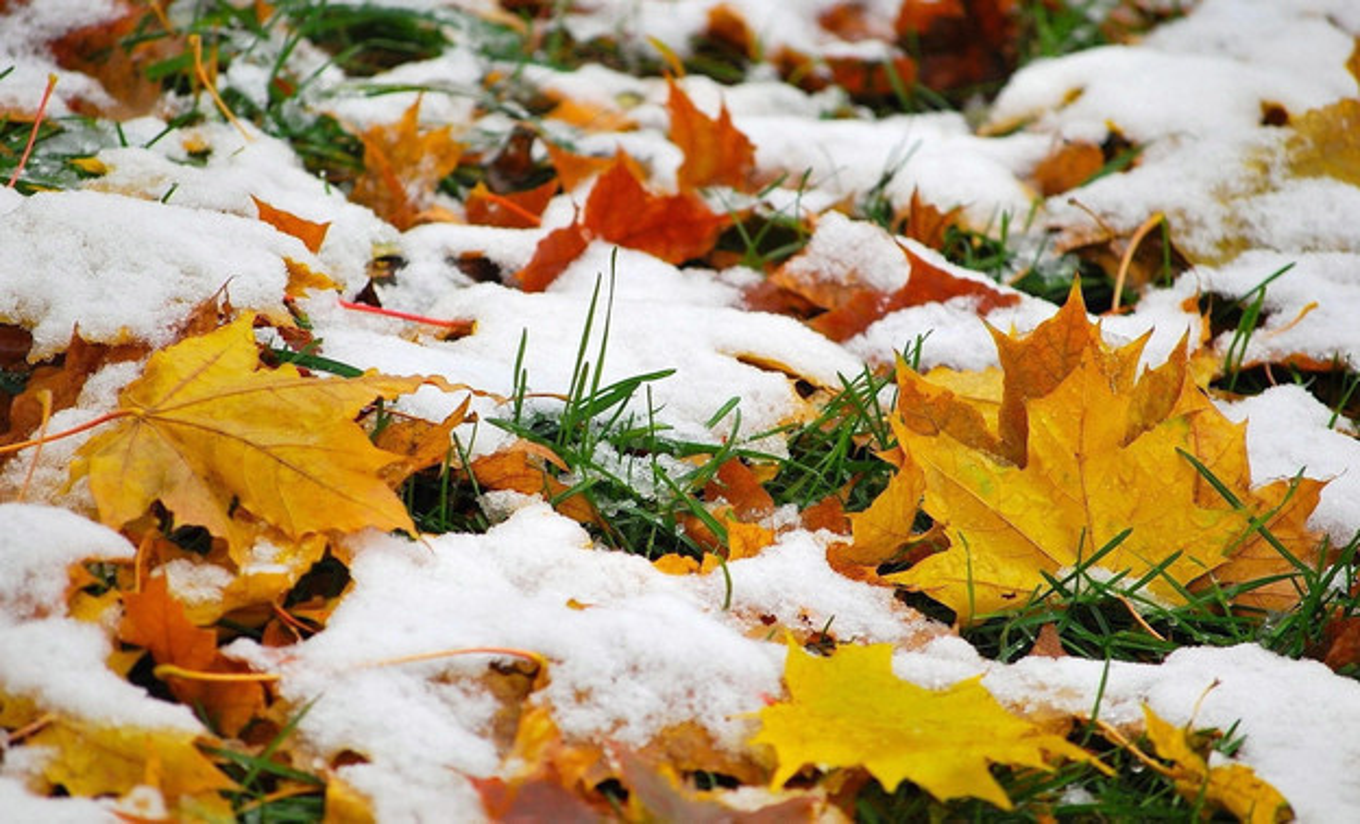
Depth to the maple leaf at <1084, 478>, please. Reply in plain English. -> About 559 millimetres.
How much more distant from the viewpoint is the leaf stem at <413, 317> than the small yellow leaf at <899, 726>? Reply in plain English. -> By about 166 millimetres.
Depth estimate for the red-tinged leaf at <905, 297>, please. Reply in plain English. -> I'd estimate 694 millimetres.
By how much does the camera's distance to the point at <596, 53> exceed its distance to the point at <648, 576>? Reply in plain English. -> The point at <596, 53> sits 415 millimetres further back.
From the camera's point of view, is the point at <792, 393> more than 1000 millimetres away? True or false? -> false
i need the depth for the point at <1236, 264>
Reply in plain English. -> It's 742 millimetres away.
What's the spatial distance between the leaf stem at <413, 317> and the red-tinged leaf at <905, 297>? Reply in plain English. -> I'd say 200 millimetres.
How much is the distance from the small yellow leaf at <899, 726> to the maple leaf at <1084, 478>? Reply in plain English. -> Approximately 126 millimetres.
